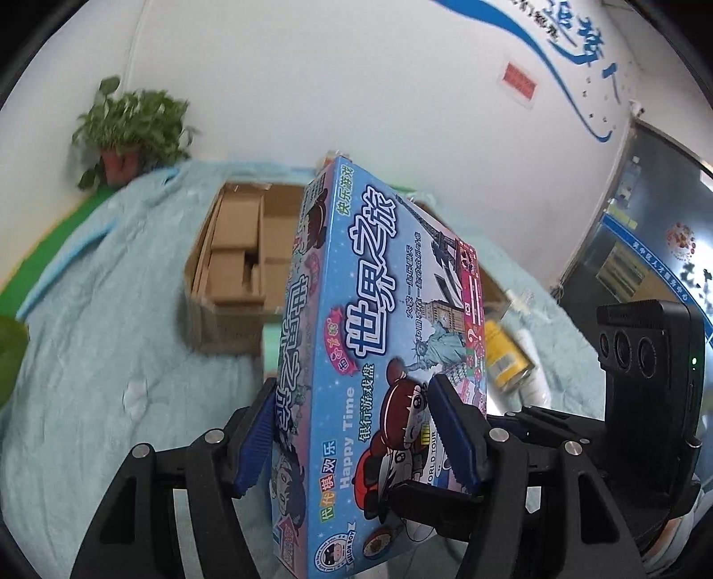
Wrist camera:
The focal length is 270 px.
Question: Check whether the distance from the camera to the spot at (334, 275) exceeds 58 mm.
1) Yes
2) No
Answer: 1

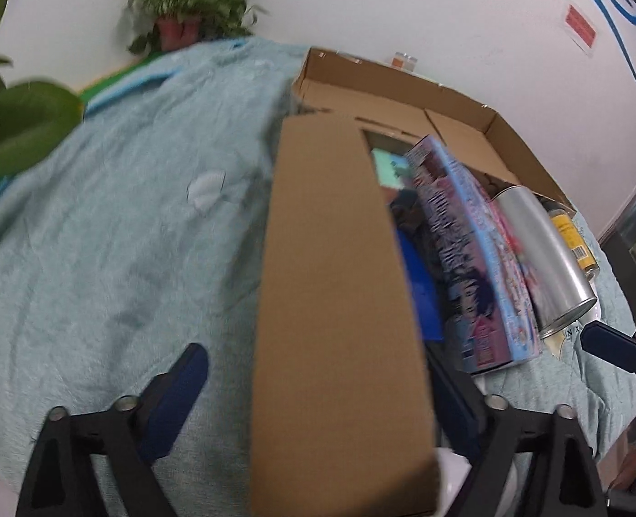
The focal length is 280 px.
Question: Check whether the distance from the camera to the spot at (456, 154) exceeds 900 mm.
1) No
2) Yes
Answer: 1

